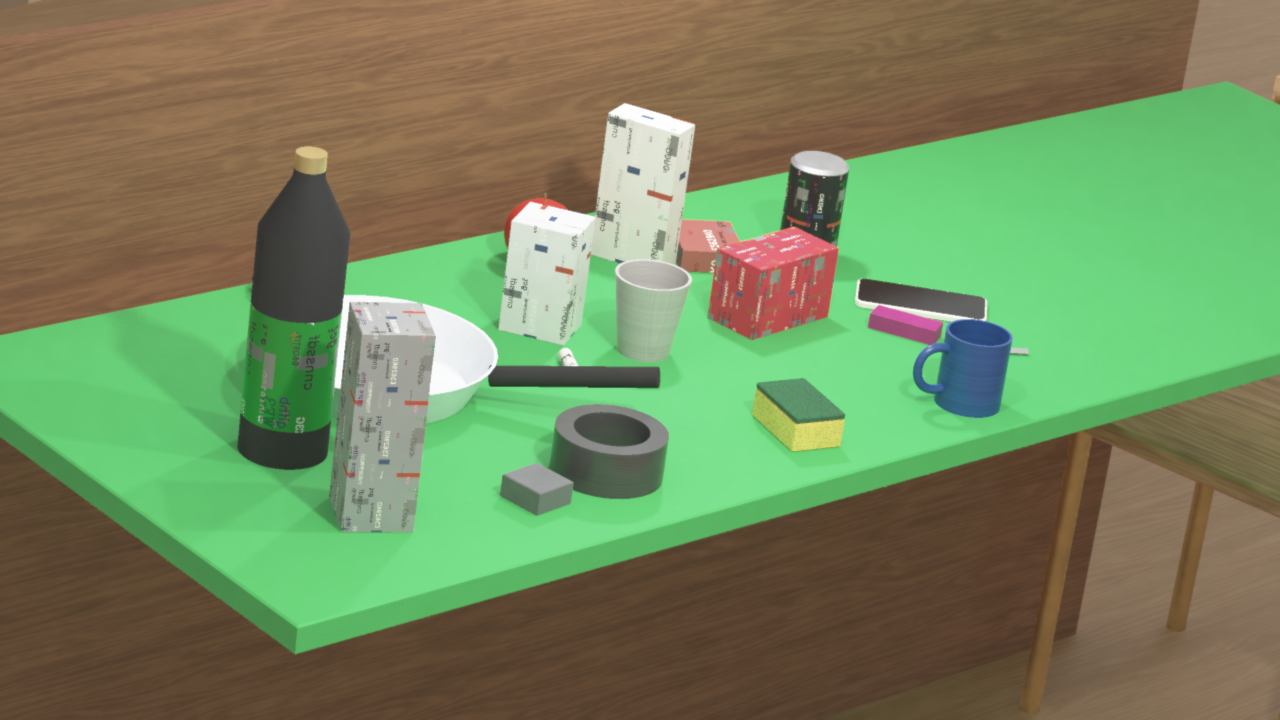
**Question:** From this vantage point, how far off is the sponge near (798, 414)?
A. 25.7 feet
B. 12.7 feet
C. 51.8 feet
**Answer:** B

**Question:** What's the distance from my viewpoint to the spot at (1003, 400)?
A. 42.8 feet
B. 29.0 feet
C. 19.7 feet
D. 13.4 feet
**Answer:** D

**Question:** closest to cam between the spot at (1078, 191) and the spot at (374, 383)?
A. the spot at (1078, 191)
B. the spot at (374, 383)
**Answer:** B

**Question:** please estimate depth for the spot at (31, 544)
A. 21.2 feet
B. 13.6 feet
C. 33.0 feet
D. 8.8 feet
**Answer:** B

